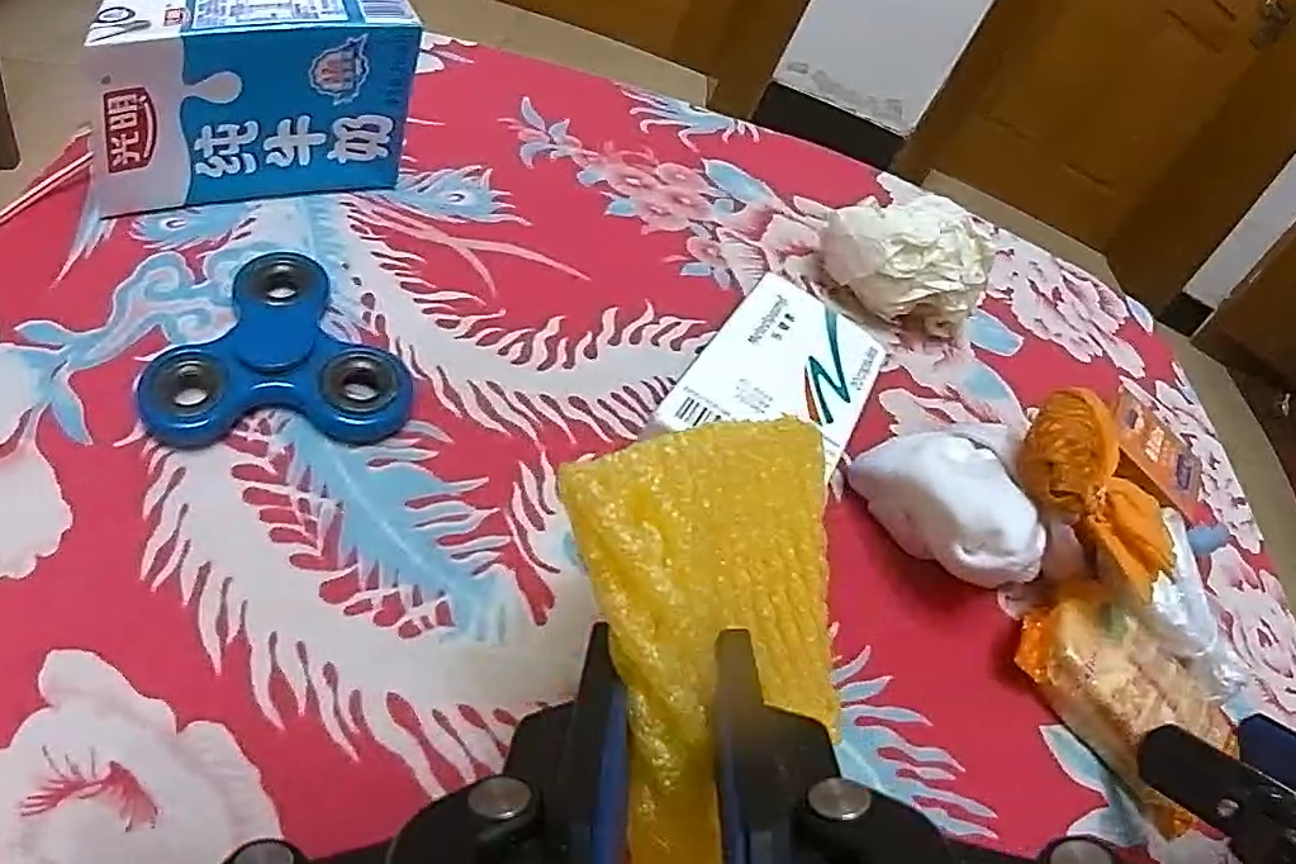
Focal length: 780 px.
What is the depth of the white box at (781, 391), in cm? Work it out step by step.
Actual size ≈ 4.9 cm
Endpoints: (705, 347), (851, 433)
Size in the image = √((851 - 705)² + (433 - 347)²) = 169 px
Depth = focal length · actual size / size in the image = 780 · 4.9 / 169 = 22.6 cm
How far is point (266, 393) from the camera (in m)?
0.175
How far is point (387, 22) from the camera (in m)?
0.199
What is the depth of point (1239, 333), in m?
1.964
